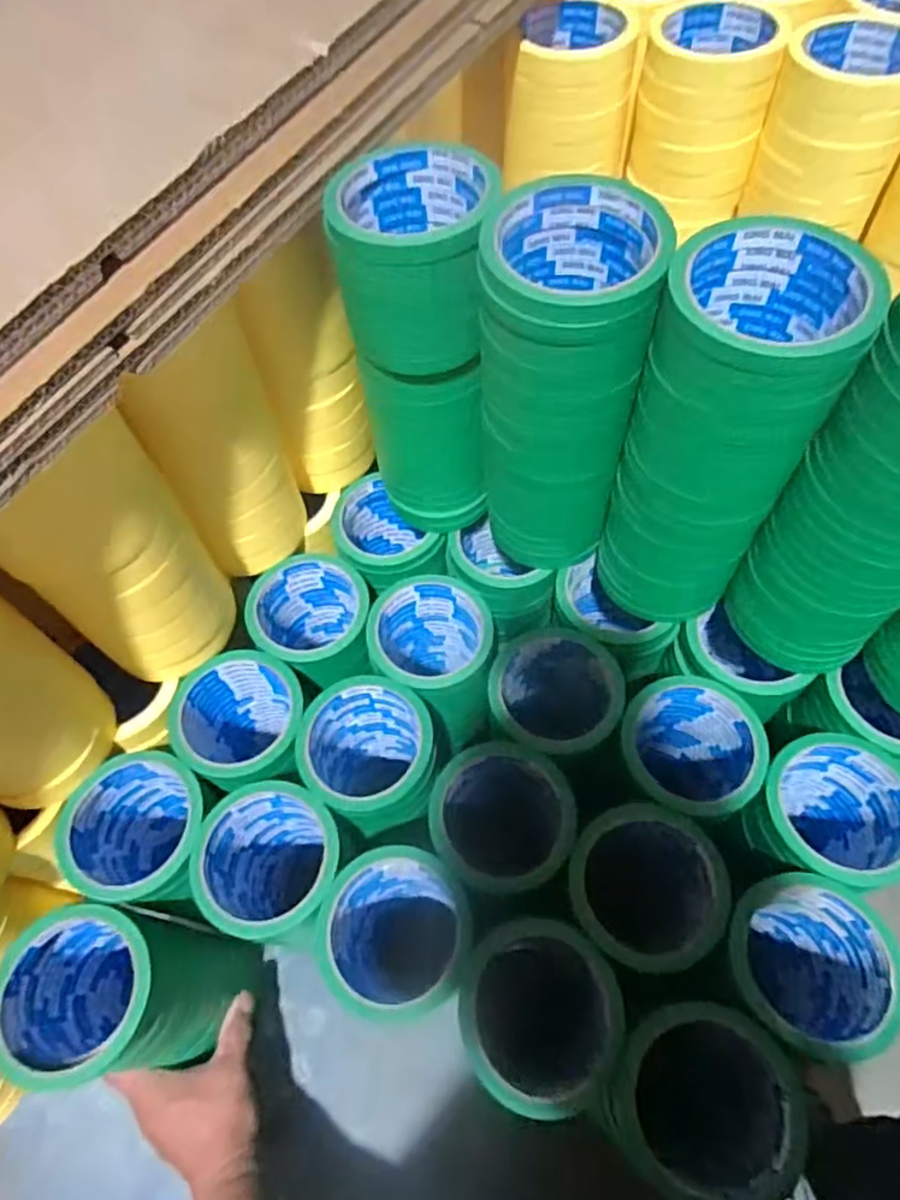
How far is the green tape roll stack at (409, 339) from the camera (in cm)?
46.1
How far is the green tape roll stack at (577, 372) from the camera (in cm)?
43.9
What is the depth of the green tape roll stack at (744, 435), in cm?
40.6
